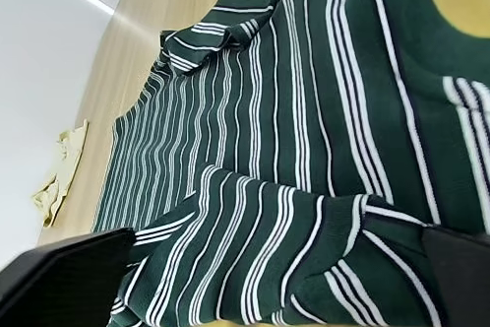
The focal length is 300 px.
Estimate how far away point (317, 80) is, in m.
0.161
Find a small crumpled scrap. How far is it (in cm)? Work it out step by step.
Pixel: (59, 174)
Endpoints: (41, 215), (80, 126)
Size in pixels = sqrt((80 - 41)**2 + (215 - 126)**2) = 97 px
Actual size ~ 21.0 cm
Distance = focal length * actual size / size in pixels = 300 * 21.0 / 97 = 64.9 cm
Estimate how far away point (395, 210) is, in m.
0.112
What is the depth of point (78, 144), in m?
0.610
